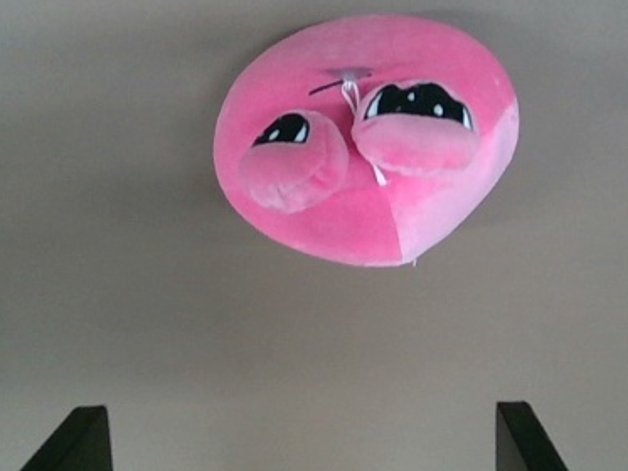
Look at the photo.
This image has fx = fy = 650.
In the camera view, is neither 'the gripper is right of the dark eye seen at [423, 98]' nor 'the dark eye is left of the gripper' false?
no
If the hand sits mid-frame, which side of it, right or left, has more room to spare because of the dark eye?
left
